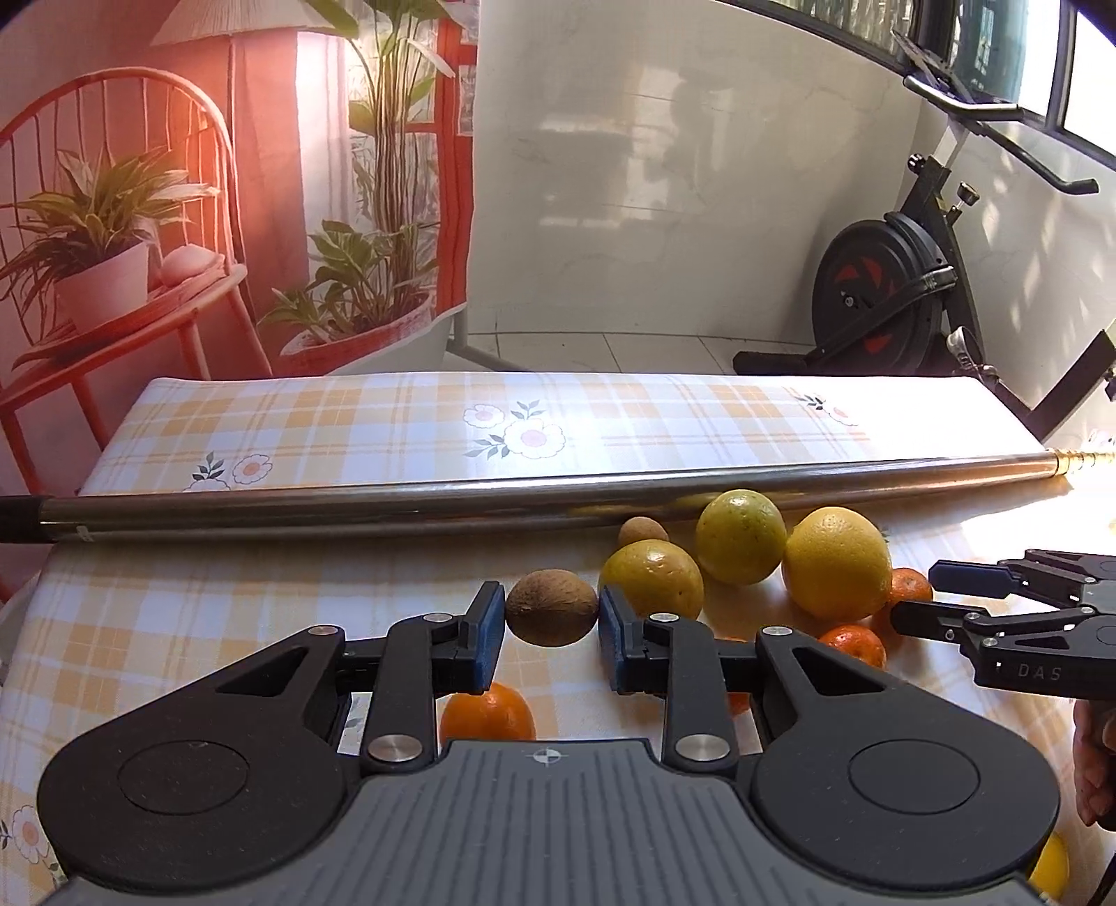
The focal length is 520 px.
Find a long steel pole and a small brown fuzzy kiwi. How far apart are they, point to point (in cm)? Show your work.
Long steel pole: pixel (349, 506), depth ≈ 24.3 cm
Small brown fuzzy kiwi: pixel (552, 607), depth ≈ 14.1 cm
Gap in the image plane ≈ 10.0 cm
Depth gap = 24.3 - 14.1 = 10.2 cm
Distance = sqrt(gap in the image plane^2 + depth gap^2) = sqrt(10.0^2 + 10.2^2) = 14.3 cm
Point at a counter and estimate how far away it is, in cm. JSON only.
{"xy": [210, 614], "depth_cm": 21.0}
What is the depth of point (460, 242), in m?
0.985
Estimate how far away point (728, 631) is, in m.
0.234
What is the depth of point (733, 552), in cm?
23.6
